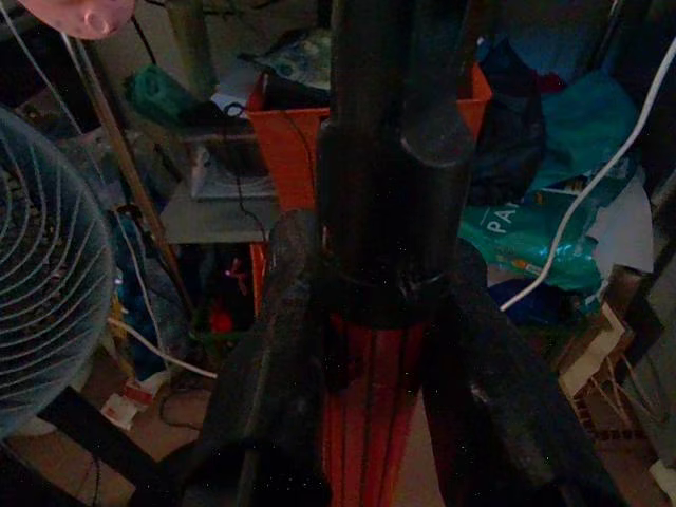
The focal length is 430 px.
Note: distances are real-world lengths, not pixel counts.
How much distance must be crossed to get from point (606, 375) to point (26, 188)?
0.917 metres

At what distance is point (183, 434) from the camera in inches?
36.58

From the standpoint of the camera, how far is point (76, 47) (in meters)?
0.466

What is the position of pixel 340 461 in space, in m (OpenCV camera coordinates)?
(0.000, 0.048, 0.099)

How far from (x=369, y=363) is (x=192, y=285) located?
819mm

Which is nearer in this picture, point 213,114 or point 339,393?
point 339,393

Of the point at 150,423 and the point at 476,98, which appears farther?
the point at 150,423

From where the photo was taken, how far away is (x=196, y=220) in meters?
0.731

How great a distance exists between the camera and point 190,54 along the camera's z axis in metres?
0.743

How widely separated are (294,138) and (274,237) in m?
0.448

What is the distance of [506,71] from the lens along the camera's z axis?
597 mm

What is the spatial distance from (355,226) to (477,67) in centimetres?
57.5

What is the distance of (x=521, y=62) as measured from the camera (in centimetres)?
60.8

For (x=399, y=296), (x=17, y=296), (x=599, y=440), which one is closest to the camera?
(x=399, y=296)

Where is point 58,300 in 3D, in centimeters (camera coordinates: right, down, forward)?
(-20.1, 3.4, 30.6)

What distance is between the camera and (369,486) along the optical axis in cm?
10.6

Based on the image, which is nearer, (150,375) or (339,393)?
(339,393)

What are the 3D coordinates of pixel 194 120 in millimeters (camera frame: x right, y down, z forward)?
(-225, -204, 665)

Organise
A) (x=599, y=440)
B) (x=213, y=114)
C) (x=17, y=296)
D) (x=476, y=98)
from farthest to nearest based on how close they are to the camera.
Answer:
1. (x=599, y=440)
2. (x=213, y=114)
3. (x=476, y=98)
4. (x=17, y=296)

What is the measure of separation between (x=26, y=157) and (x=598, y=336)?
33.88 inches

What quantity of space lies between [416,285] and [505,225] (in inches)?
23.42

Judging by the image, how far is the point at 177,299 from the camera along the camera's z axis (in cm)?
81.7

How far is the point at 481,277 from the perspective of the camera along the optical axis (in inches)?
3.12
